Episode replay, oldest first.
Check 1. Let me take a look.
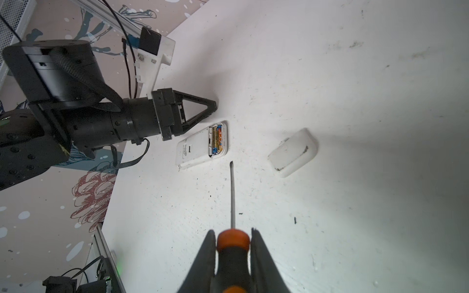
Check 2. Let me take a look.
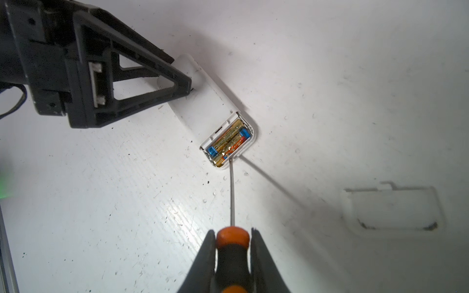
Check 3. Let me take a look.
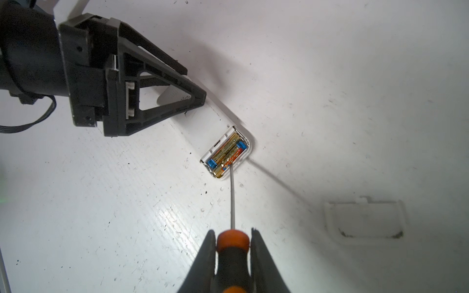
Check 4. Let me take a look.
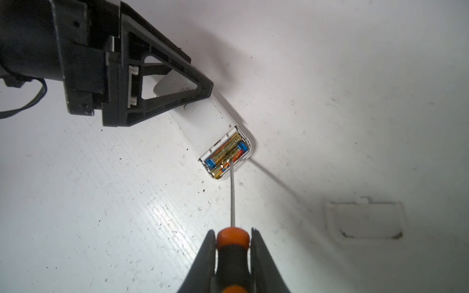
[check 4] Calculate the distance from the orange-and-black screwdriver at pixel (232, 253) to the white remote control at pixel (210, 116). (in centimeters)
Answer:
Somewhere around 12.1cm.
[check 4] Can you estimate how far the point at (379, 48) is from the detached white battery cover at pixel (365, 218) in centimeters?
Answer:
About 15.6cm, straight-line.
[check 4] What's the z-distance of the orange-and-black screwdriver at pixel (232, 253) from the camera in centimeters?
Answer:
It's 7.8cm away.
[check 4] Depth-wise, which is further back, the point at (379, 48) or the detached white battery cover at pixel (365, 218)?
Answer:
The point at (379, 48) is the more distant one.
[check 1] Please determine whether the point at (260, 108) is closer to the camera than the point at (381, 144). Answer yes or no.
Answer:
No
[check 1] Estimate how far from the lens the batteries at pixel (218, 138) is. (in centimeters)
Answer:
The depth is 26.8cm.
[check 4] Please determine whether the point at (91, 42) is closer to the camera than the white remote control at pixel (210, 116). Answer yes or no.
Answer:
Yes
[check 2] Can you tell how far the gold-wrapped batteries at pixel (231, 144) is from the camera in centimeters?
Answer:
Approximately 15.4cm.
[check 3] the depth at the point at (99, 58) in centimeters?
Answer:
I'd say 12.0cm.
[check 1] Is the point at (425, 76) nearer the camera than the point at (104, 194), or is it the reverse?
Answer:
I'd say the point at (425, 76).
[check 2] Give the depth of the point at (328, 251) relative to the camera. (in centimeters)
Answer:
It's 12.2cm away.
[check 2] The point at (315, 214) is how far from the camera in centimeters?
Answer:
Its depth is about 13.0cm.
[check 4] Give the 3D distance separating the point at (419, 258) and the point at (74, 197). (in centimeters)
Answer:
Straight line: 34.7cm.
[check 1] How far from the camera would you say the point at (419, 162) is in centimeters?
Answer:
It's 12.4cm away.
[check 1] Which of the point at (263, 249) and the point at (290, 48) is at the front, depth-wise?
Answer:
Closer: the point at (263, 249)
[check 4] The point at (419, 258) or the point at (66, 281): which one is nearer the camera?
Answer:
The point at (419, 258) is the nearer one.
